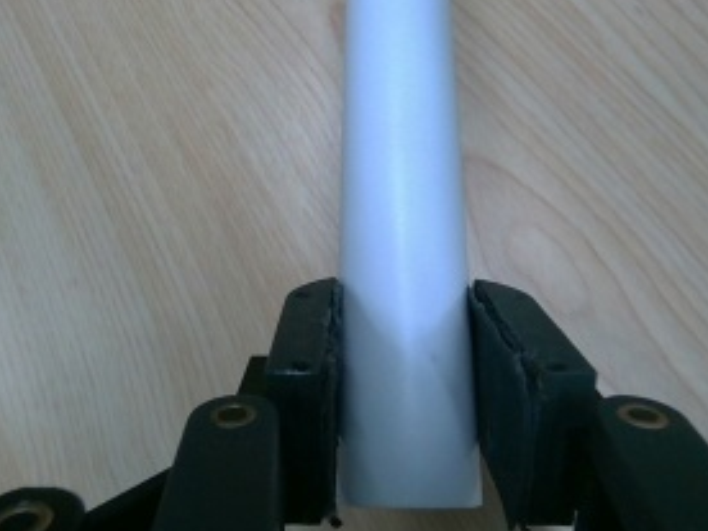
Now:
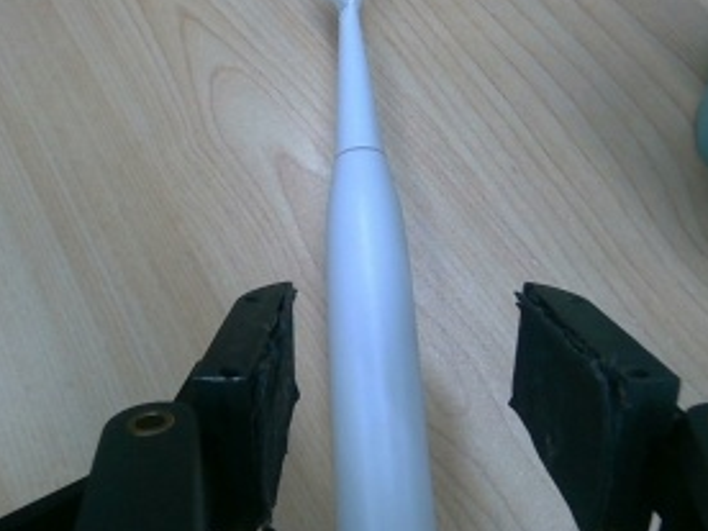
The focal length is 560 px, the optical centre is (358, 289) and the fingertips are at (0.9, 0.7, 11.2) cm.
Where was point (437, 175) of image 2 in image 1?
[535, 20]
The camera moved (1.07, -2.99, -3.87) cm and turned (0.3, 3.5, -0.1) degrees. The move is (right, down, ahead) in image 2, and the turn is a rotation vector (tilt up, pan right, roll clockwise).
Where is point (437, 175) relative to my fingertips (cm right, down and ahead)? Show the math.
In image 1: (535, 20)
Lens distortion: small
With the camera's turn undone = (535, 20) rotated by (-0.3, -3.5, 0.1) degrees = (498, 28)
Parallax in y = 28 - 175 = -147 px
Pixels from centre = 28 - 289 = -261 px
Depth = (focal length * move down - pixels from centre * move ahead) / parallax = (560 * (-2.99) - (-261) * (-3.87)) / (-147) = (-1674.4 - 1010.07) / (-147) = -2684.47 / (-147) = 18.3 cm
Right of the camera = (x - centre x) * depth / focal length = (437 - 358) * 18.3 / 560 = 2.6 cm
Down from the camera = (y - centre y) * depth / focal length = (175 - 289) * 18.3 / 560 = -3.7 cm
Offset = (right, down, depth) - fingertips = (2.6, -3.7, 18.3) - (0.9, 0.7, 11.2) = (1.7, -4.4, 7.1) cm
Between the fingers? no
